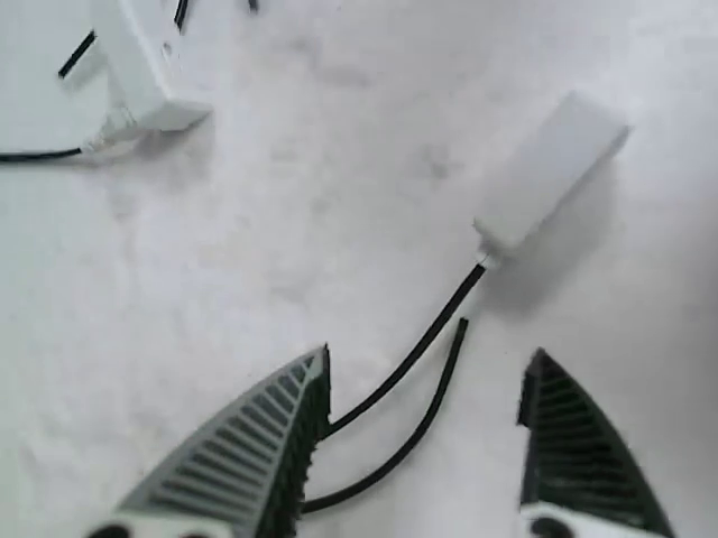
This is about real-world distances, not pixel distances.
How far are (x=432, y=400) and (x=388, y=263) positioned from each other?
0.168 feet

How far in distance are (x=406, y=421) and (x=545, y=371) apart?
7.7 centimetres

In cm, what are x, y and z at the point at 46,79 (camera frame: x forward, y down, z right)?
(25.1, -9.5, -15.5)

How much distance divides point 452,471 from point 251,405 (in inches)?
3.89

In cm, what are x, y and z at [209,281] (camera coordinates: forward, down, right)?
(21.2, 0.4, -6.3)

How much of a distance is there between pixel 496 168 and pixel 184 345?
143 mm

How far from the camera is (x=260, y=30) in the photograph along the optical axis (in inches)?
8.37

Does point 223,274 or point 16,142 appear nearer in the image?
point 223,274

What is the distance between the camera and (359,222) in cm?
19.2

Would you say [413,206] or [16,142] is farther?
[16,142]

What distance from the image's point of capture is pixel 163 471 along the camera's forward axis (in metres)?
0.09

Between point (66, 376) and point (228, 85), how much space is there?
150 mm

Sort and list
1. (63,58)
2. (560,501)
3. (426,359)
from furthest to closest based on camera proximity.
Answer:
(63,58) > (426,359) > (560,501)

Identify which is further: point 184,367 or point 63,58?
point 63,58

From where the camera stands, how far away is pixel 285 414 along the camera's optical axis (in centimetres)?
10.2

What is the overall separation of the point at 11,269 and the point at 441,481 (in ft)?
0.73

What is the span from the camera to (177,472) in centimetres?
8.5

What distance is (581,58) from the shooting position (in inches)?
6.74

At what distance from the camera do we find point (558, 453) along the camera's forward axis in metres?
0.09

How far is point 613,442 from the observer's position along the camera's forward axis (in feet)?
0.30

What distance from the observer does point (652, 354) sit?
0.16 metres

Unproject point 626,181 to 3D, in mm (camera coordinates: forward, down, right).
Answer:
(164, -29, 86)

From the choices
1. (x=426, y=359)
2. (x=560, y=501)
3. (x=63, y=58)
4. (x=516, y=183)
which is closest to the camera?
(x=560, y=501)
